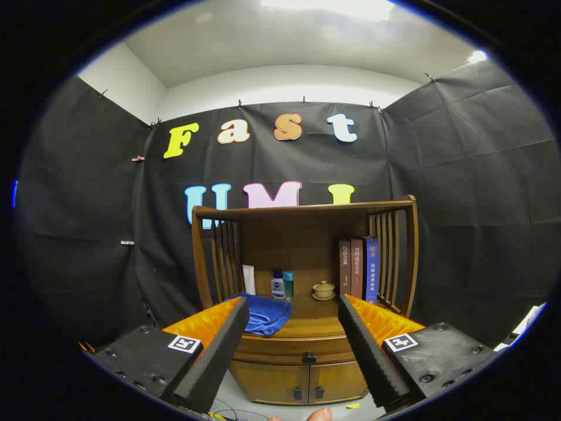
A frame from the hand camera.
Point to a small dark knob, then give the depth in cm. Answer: (308, 358), 36.2 cm
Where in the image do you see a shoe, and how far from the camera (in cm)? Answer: I don't see the shoe anywhere in the frame.
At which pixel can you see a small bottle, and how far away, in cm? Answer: (277, 287), 71.0 cm
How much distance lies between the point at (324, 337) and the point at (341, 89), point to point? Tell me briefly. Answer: Straight line: 198.6 cm.
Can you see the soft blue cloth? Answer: yes
